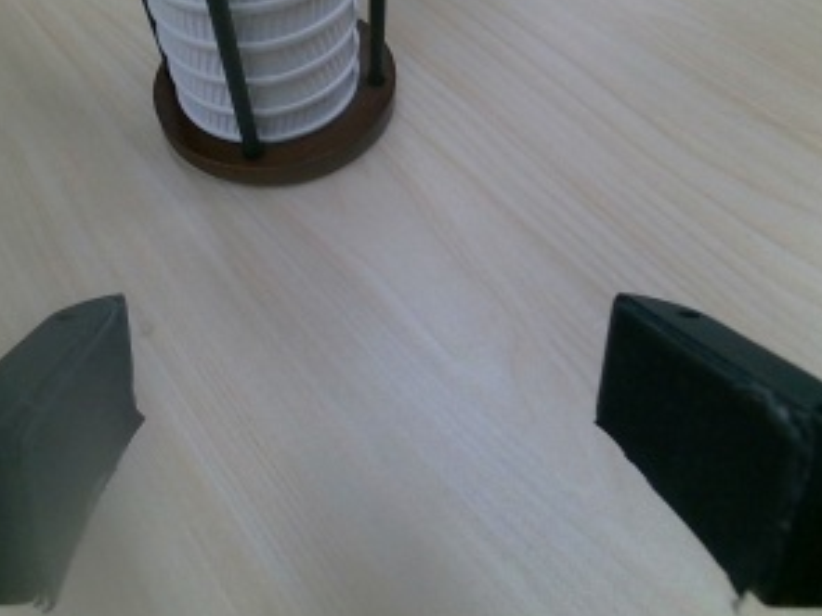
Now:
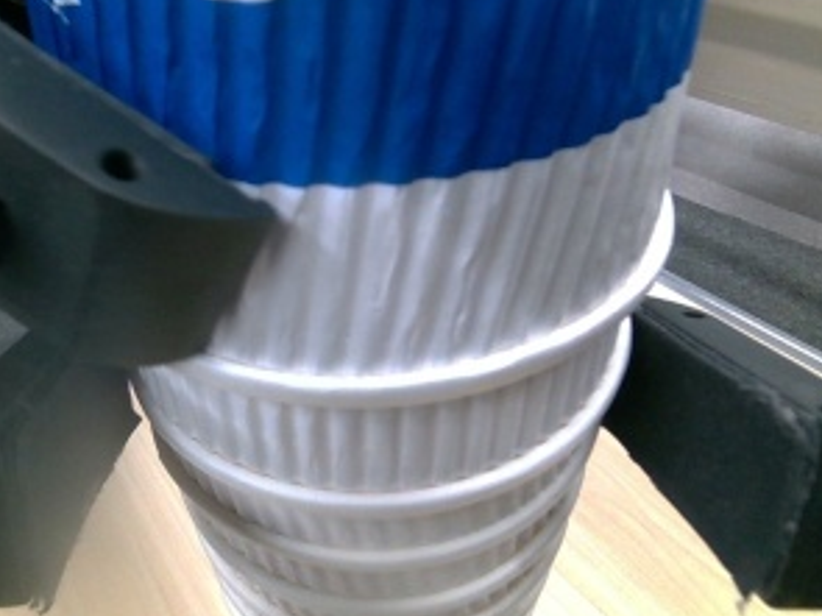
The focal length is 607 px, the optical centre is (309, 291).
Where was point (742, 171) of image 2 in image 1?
out of view
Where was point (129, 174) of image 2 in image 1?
moved
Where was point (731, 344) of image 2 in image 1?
on the gripper
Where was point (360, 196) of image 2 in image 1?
out of view
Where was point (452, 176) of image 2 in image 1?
out of view
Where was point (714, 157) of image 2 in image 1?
out of view
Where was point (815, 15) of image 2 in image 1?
out of view
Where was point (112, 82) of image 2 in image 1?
moved
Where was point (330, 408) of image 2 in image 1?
out of view
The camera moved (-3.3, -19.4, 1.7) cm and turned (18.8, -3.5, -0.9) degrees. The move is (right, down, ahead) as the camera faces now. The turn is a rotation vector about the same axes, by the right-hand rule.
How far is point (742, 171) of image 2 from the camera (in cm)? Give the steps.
Match in image 1: out of view, so can't triangulate
Depth ≈ 163.2 cm
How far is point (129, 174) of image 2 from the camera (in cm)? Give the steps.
Match in image 1: it moved, so can't triangulate
Depth ≈ 4.8 cm
